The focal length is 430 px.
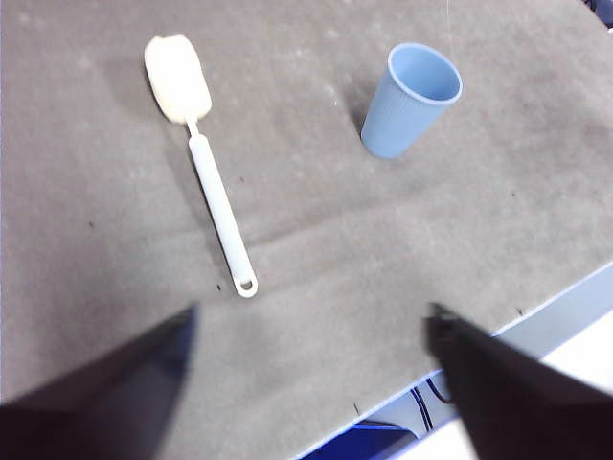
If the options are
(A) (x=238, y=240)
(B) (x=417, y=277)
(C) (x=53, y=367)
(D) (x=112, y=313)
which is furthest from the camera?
(B) (x=417, y=277)

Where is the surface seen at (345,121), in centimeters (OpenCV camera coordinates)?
(3.9, -13.5, 53.6)

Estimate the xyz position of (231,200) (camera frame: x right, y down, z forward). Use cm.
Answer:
(-8.3, -3.0, 43.6)

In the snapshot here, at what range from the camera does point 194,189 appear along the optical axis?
431mm

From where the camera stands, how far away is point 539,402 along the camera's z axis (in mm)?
80

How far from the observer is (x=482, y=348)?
100 millimetres

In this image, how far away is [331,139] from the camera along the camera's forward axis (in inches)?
20.27

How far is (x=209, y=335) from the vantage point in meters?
0.367

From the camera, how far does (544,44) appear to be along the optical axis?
76.1cm

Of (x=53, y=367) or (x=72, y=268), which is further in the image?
(x=72, y=268)

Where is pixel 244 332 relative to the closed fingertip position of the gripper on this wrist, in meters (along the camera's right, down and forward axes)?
(-0.060, 0.061, 0.245)

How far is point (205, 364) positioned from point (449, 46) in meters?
0.587

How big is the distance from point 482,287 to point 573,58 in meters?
0.539

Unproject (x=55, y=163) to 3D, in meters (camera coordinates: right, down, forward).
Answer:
(-0.237, -0.062, 0.401)

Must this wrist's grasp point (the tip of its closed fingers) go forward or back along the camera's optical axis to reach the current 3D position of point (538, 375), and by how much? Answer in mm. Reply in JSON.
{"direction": "back", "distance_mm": 45}

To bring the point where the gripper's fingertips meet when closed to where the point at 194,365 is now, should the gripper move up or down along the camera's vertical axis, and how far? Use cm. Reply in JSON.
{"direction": "down", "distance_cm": 8.2}

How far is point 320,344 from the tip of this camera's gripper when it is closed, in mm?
270

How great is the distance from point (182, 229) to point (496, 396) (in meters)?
0.353

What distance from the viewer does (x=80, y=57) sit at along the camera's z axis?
46.6cm

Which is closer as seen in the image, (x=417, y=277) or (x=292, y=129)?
(x=417, y=277)

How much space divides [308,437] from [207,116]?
0.338m

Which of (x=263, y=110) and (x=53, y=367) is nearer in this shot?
(x=53, y=367)

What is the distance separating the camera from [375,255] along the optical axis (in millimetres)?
455

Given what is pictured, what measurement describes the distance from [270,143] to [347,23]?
0.265 meters

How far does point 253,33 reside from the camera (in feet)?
1.844

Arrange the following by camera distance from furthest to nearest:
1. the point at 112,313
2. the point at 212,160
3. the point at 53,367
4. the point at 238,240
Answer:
the point at 212,160, the point at 238,240, the point at 112,313, the point at 53,367

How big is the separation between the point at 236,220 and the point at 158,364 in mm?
328
